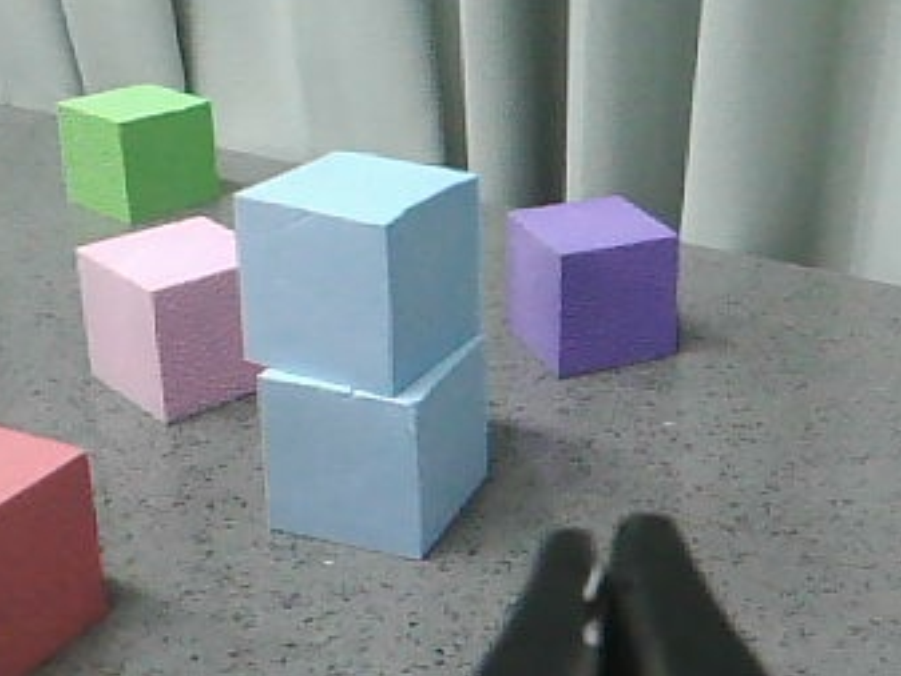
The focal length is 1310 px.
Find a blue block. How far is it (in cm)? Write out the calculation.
Position in the image: (359, 247)
Edges: (241, 273), (477, 273)
Size in the image = 477 - 241 = 236 px
Physical size ≈ 8.0 cm
Distance from the camera = focal length * physical size / size in the image = 1310 * 8.0 / 236 = 44.4 cm
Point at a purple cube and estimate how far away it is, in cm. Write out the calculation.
Position in the image: (592, 265)
Edges: (593, 201), (593, 370)
Size in the image = 370 - 201 = 169 px
Physical size ≈ 8.0 cm
Distance from the camera = focal length * physical size / size in the image = 1310 * 8.0 / 169 = 62.0 cm
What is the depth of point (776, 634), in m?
0.421
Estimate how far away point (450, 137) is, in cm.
82.6
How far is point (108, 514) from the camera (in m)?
0.476
